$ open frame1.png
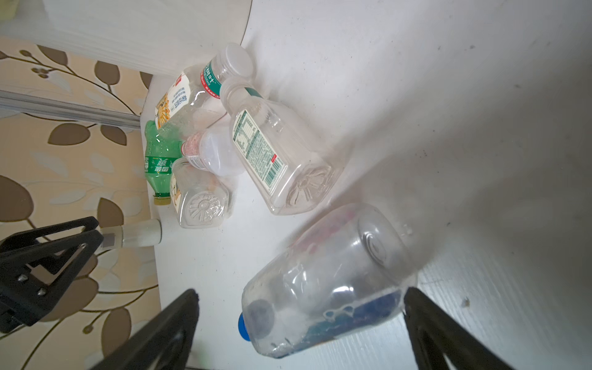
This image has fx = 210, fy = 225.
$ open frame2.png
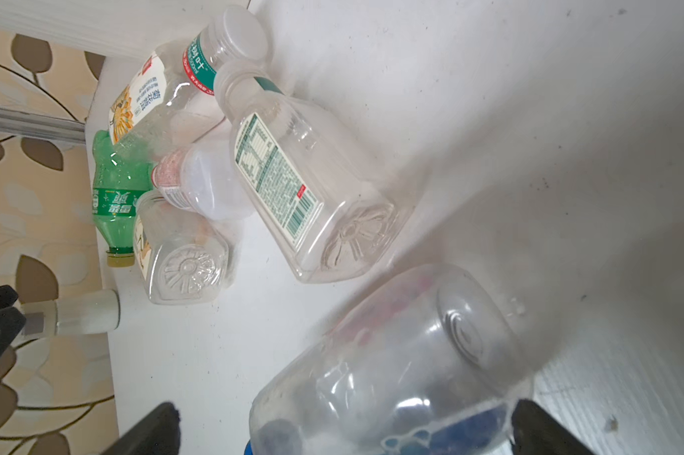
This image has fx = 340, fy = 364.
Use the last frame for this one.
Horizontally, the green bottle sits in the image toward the left.
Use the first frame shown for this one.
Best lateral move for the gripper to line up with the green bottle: left.
